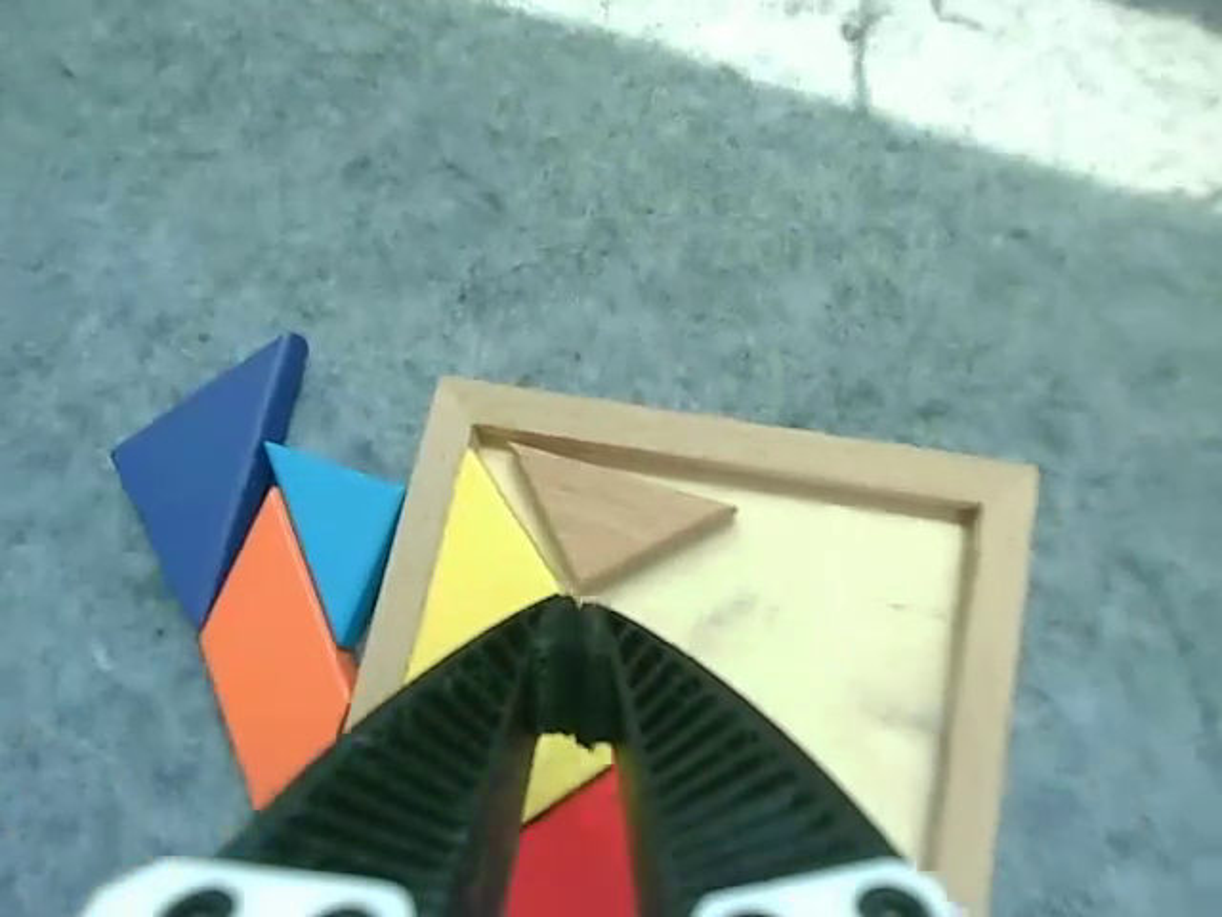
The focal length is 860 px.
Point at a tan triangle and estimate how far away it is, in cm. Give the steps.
Pixel: (613, 520)
Edges: (595, 584), (625, 472)
Apparent size = √((625 − 595)² + (584 − 472)²) = 116 px
Physical size ≈ 2.3 cm
Depth = focal length × physical size / apparent size = 860 × 2.3 / 116 = 17.1 cm
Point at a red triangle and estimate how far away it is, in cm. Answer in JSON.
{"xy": [575, 868], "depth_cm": 15.5}
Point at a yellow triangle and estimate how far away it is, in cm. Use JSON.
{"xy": [489, 572], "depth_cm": 17.0}
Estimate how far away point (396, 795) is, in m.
0.086
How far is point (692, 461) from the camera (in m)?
0.172
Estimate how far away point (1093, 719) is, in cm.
16.0
